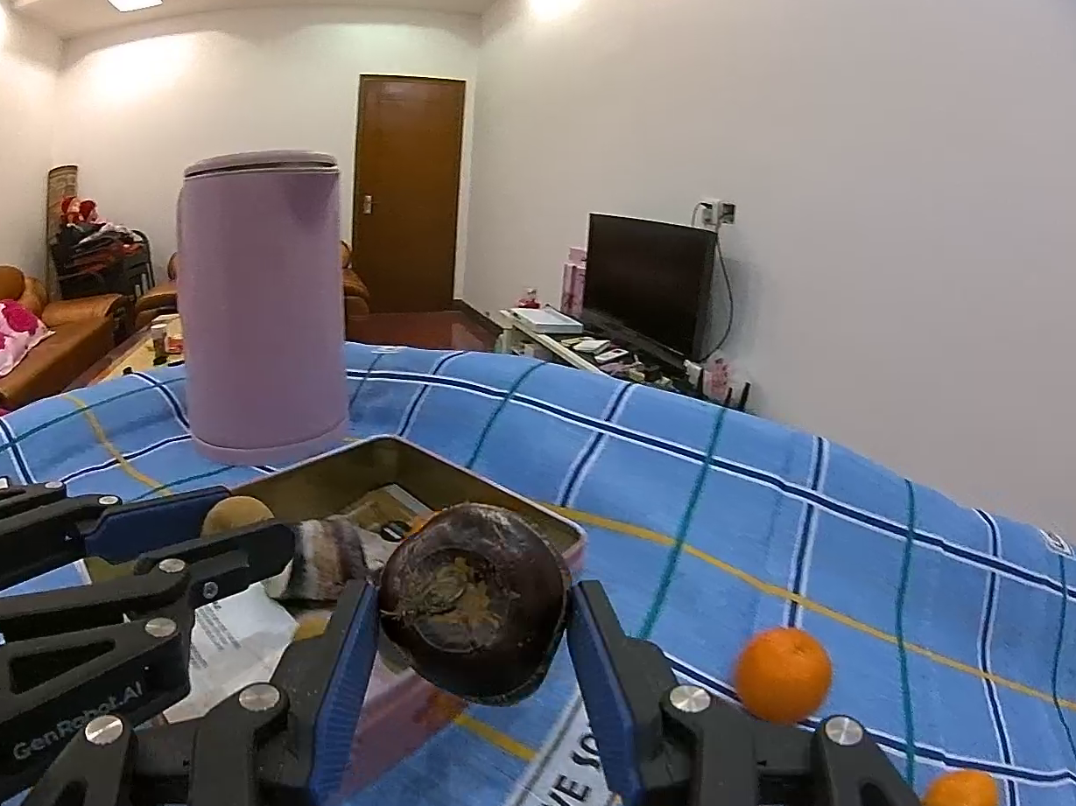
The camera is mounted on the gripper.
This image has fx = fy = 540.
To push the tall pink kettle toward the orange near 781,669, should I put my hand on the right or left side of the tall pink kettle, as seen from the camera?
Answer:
left
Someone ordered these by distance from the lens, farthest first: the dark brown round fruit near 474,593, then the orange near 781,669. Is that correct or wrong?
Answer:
wrong
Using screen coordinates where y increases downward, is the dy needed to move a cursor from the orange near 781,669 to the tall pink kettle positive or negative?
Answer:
negative
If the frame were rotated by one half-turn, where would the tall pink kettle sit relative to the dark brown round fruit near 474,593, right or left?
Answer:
right
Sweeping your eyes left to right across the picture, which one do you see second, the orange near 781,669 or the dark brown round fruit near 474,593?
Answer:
the orange
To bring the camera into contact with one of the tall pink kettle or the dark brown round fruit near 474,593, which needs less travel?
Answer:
the dark brown round fruit
